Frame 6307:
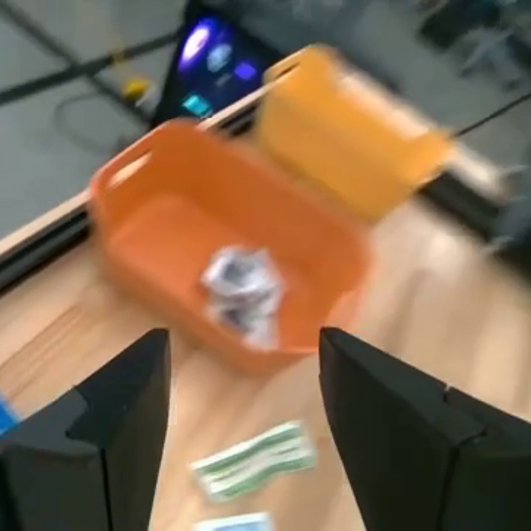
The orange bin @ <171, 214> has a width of 0.207 m.
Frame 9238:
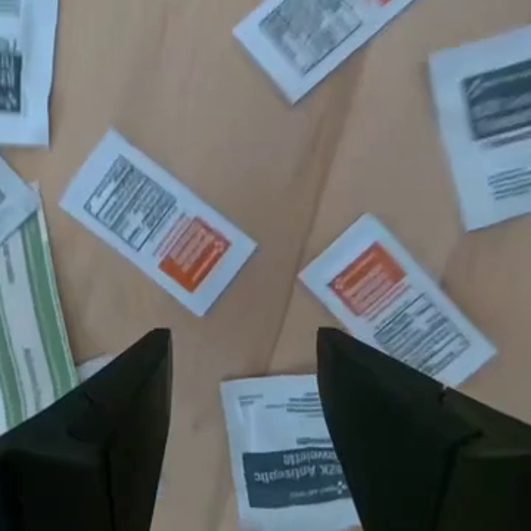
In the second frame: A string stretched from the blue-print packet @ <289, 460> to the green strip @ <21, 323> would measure 0.104 m.
